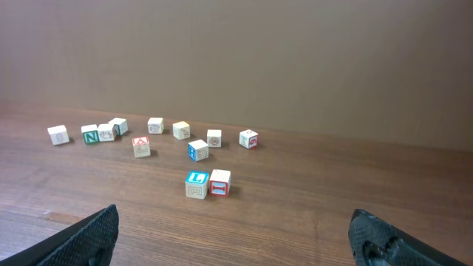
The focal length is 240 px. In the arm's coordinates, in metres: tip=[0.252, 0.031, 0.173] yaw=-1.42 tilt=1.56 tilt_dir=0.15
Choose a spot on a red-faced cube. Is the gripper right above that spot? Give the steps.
Red-faced cube: at (220, 182)
Spot straight below the gripper: below the picture
Gap right in the picture ≈ -0.014 m
Gap up in the picture ≈ 0.236 m
Picture right, in the arm's axes = (cos(yaw), sin(yaw)) = (cos(-1.42), sin(-1.42)) = (0.150, -0.989)
Picture up, in the arm's axes = (-sin(yaw), cos(yaw)) = (0.989, 0.150)
Move = gap right × picture right + gap up × picture up = -0.014 × (0.150, -0.989) + 0.236 × (0.989, 0.150) = (0.231, 0.049) m
Goal = tip + move = (0.252, 0.031) + (0.231, 0.049) = (0.483, 0.080) m
Distance to move = √(0.231² + 0.049²) = 0.236 m
Lined up (within 0.02 m)? 0.236 ≥ 0.02, so no
